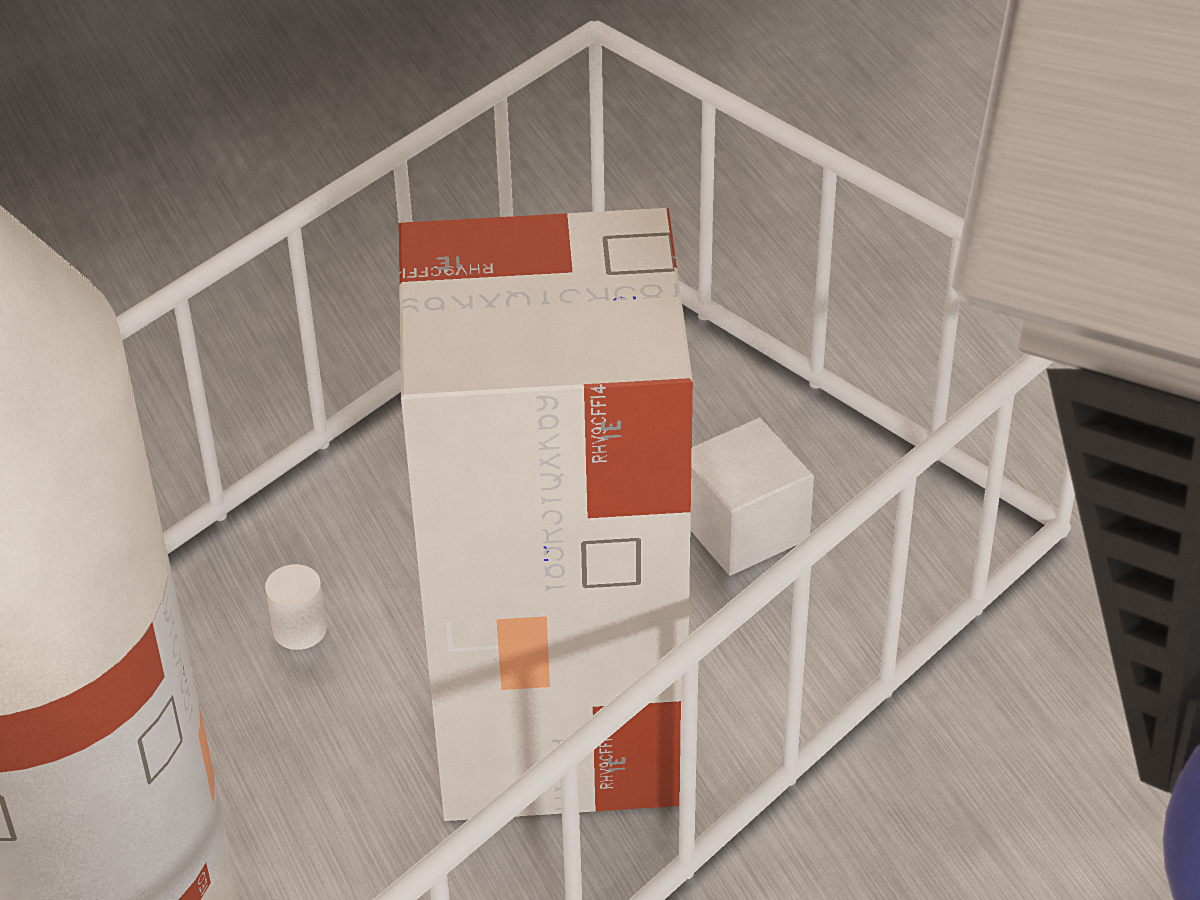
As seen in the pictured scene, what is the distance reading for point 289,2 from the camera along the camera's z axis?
1.07 metres

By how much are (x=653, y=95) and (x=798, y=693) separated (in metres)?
0.37

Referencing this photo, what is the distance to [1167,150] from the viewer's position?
0.33 meters

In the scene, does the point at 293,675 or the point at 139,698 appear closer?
the point at 139,698

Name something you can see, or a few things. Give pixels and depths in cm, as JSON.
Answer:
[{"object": "cap", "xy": [296, 606], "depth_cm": 79.4}]

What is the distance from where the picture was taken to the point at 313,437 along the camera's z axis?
0.87m

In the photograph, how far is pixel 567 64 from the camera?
3.407ft

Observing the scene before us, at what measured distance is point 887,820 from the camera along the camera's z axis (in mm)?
757

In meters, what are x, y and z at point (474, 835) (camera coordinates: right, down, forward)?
(-0.032, 0.099, 0.623)

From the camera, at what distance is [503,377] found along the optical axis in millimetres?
632

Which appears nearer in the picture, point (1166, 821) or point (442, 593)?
point (1166, 821)

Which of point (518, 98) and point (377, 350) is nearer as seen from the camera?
point (377, 350)

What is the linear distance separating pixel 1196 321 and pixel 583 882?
0.45 metres

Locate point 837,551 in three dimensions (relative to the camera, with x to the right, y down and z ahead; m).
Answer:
(0.082, 0.035, 0.837)

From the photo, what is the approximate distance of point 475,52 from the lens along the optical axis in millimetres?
1046

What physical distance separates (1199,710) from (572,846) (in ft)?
1.15

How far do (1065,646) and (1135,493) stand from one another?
47.5cm

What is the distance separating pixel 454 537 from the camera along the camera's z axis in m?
0.67
